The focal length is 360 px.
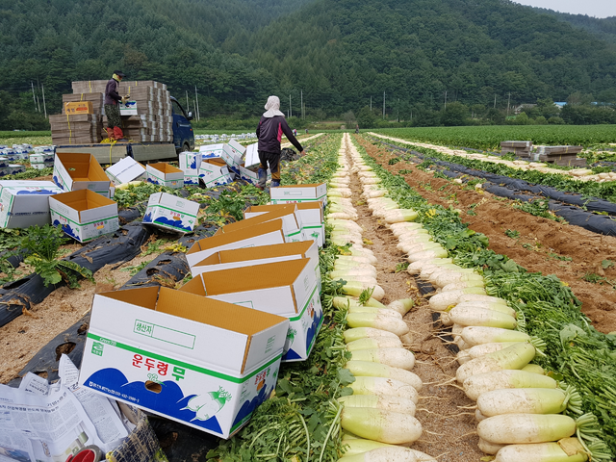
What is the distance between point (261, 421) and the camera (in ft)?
6.60

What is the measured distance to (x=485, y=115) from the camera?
7912cm

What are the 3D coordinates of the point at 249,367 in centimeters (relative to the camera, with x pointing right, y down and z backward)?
(-29, 69, -181)

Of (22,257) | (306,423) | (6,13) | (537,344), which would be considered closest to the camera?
(306,423)

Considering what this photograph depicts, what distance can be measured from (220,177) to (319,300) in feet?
23.5

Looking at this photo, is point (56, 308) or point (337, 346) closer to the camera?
point (337, 346)

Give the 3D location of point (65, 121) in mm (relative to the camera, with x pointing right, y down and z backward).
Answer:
(-7502, -3386, -11141)

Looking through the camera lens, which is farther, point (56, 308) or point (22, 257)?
point (22, 257)

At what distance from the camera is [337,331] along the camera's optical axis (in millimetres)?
2949

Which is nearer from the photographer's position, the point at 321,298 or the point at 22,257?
the point at 321,298

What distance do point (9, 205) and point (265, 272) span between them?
4.82 m

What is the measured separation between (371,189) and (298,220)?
539cm

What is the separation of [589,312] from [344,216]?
380 centimetres

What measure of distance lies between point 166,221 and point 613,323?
18.0 ft

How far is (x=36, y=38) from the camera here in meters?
74.5

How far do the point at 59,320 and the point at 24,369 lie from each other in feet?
4.00

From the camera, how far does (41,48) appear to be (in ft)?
231

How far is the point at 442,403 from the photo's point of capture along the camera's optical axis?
8.68 ft

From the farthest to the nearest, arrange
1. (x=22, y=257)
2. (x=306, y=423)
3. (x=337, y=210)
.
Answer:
(x=337, y=210)
(x=22, y=257)
(x=306, y=423)

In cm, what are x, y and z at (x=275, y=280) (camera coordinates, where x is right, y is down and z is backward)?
(-24, 38, -273)

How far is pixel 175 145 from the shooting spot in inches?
583

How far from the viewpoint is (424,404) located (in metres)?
2.61

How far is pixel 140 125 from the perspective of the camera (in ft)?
39.2
